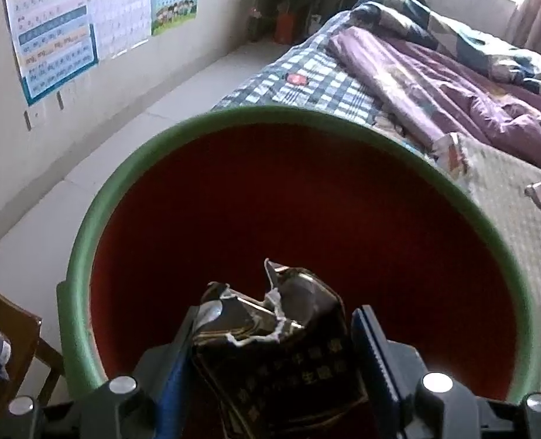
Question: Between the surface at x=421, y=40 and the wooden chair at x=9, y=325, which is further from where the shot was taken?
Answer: surface at x=421, y=40

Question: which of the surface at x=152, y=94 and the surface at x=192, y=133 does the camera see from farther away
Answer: surface at x=152, y=94

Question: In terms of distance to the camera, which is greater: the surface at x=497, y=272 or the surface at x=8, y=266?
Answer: surface at x=8, y=266

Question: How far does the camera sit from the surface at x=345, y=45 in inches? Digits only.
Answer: 51.4

